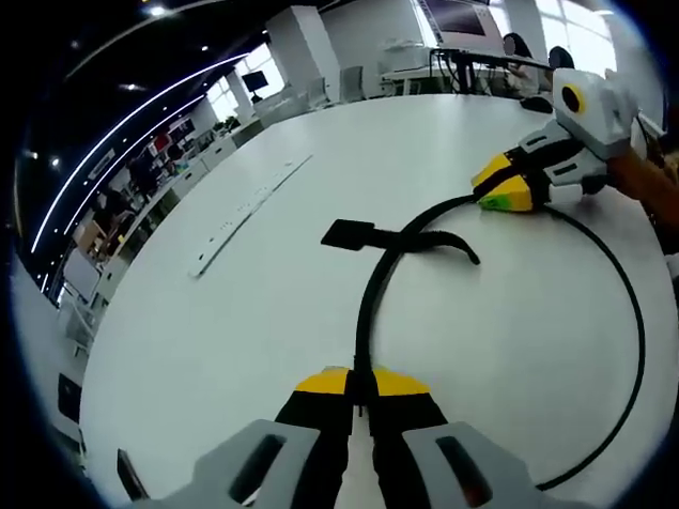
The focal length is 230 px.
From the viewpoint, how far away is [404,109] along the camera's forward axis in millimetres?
450

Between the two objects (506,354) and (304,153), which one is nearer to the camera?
(506,354)

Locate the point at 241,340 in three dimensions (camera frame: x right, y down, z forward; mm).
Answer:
(-87, 74, 174)

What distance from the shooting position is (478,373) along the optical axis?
0.098 m

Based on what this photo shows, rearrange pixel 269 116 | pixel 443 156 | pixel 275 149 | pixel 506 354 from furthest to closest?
pixel 269 116 > pixel 275 149 > pixel 443 156 > pixel 506 354

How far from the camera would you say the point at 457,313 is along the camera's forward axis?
0.418ft

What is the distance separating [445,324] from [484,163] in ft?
0.698

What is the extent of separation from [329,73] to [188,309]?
4139 millimetres

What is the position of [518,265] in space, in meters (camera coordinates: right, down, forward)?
(0.131, 0.007, 0.128)

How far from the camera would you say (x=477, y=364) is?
0.102 meters

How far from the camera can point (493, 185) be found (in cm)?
16.1

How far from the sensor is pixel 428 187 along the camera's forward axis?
219mm

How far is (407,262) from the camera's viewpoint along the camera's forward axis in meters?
0.167

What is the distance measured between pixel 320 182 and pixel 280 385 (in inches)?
10.12

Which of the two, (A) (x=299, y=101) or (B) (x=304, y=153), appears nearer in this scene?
(B) (x=304, y=153)

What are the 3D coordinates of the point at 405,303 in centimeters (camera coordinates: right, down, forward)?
(4.5, 3.3, 14.7)

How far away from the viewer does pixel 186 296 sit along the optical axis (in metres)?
0.251

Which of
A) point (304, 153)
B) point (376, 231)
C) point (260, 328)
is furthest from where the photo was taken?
point (304, 153)

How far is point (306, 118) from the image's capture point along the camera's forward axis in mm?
731

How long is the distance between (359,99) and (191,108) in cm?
558.8

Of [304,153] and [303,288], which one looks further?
[304,153]

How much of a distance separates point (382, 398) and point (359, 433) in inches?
2.21

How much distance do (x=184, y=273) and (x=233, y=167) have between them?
0.434 meters
